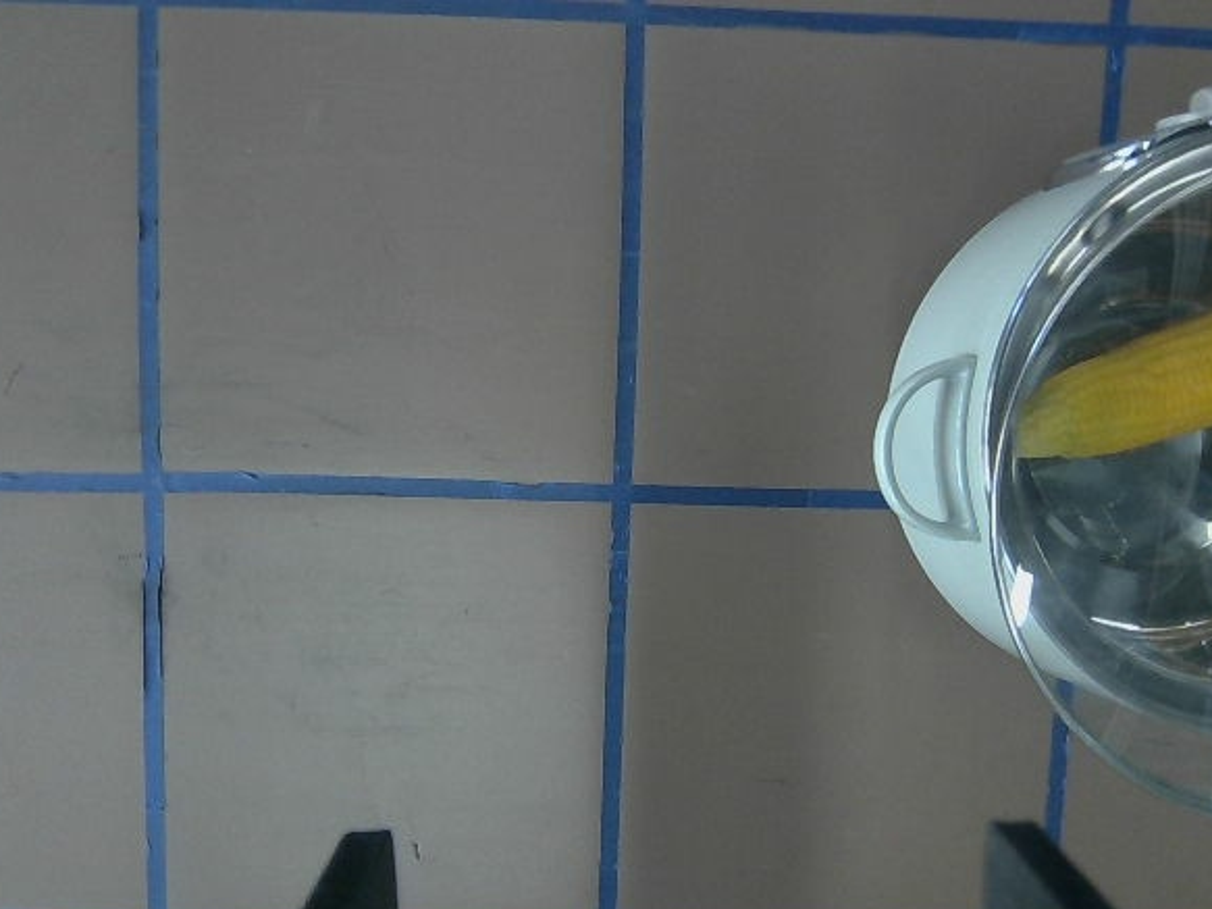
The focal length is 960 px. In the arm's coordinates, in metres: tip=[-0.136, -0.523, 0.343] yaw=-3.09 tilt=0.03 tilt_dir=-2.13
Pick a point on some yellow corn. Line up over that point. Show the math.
Yellow corn: pixel (1194, 375)
Spot straight below the gripper: (619, 559)
Error right in the picture ≈ 0.240 m
Error up in the picture ≈ 0.089 m
Picture right, in the arm's axes = (cos(yaw), sin(yaw)) = (cos(-3.09), sin(-3.09)) = (-0.999, -0.052)
Picture up, in the arm's axes = (-sin(yaw), cos(yaw)) = (0.052, -0.999)
Move = error right × picture right + error up × picture up = 0.240 × (-0.999, -0.052) + 0.089 × (0.052, -0.999) = (-0.235, -0.101) m
Target = tip + move = (-0.136, -0.523) + (-0.235, -0.101) = (-0.371, -0.624) m
Length of the move = √((-0.235)² + (-0.101)²) = 0.256 m
Lined up already (within 0.02 m)? 0.256 ≥ 0.02, so no
